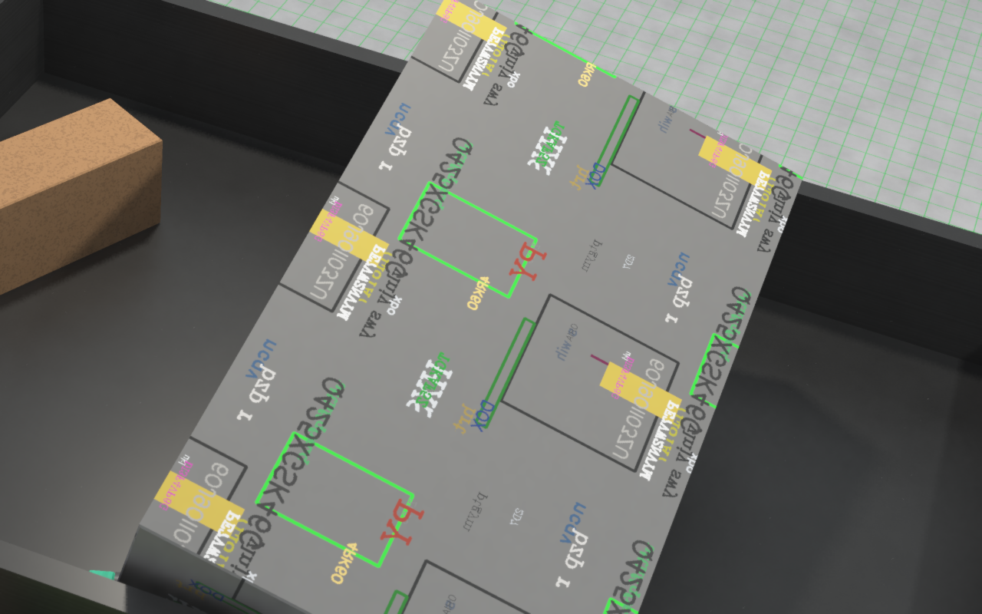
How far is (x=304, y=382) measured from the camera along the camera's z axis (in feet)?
2.509

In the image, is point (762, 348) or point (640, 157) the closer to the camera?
point (640, 157)

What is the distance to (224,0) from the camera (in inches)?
91.11

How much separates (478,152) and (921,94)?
5.324ft

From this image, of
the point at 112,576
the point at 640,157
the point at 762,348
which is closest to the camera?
the point at 112,576

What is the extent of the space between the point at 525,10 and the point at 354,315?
1.648m

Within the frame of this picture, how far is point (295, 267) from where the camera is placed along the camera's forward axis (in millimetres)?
791

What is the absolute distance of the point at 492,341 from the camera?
31.60 inches

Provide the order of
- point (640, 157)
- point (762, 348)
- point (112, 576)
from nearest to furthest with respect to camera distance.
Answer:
point (112, 576) < point (640, 157) < point (762, 348)

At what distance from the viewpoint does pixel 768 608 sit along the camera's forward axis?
0.861 metres

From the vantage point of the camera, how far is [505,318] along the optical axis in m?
0.811

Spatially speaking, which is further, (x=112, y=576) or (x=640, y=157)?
(x=640, y=157)

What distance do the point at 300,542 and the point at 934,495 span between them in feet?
1.155

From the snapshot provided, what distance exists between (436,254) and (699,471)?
192mm

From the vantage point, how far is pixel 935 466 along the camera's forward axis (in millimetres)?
946

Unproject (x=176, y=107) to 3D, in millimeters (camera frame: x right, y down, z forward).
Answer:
(-178, -113, 1076)

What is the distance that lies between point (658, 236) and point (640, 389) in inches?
3.20

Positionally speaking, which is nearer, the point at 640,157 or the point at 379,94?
the point at 640,157

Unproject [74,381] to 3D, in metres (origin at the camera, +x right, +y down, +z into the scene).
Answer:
(-0.199, 0.035, 0.909)

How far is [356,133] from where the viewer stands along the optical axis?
1.047 meters

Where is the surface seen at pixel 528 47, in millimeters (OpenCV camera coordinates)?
(17, -121, 891)

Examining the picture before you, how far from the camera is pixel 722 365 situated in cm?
83.4

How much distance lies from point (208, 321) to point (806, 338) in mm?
313
